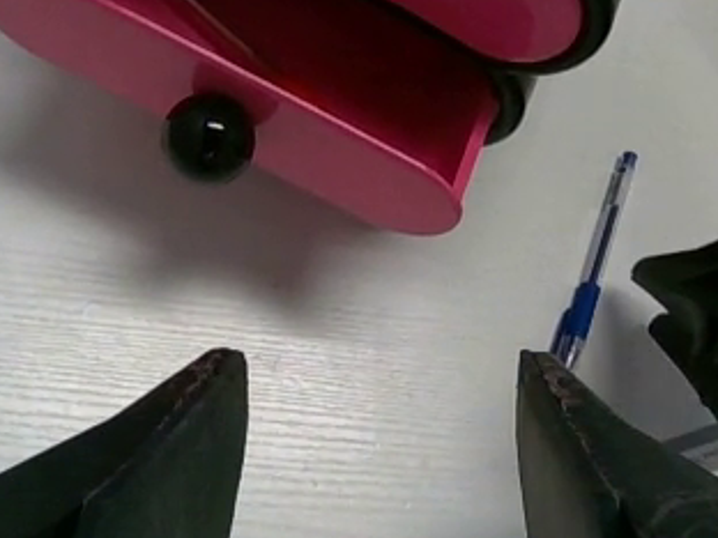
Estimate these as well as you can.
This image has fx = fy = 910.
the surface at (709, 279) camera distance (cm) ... 37.5
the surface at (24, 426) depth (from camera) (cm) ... 34.4
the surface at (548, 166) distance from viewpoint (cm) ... 45.9
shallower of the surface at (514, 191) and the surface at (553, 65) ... surface at (553, 65)
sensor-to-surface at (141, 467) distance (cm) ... 9.6
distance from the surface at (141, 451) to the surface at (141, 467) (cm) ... 0.4
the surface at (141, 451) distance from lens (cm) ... 9.9
